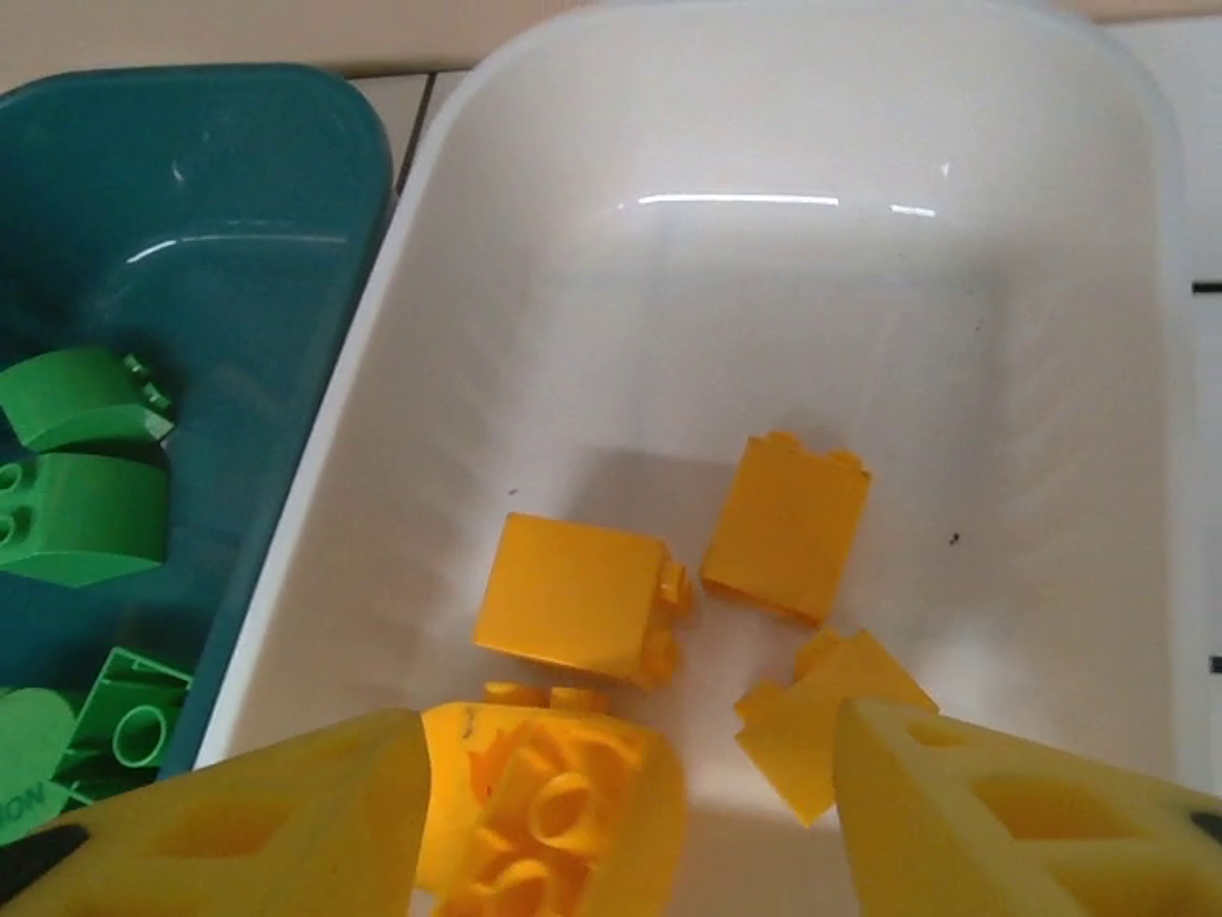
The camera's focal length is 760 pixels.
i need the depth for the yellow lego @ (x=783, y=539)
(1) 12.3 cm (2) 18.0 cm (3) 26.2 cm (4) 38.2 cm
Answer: 2
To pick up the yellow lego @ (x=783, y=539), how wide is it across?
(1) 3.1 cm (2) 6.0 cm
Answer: 1
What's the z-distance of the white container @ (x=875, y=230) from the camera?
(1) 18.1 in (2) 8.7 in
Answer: 2
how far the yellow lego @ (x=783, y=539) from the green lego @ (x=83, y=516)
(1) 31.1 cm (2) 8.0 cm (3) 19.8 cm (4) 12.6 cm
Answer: 3
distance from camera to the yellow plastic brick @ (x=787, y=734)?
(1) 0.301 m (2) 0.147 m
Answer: 2
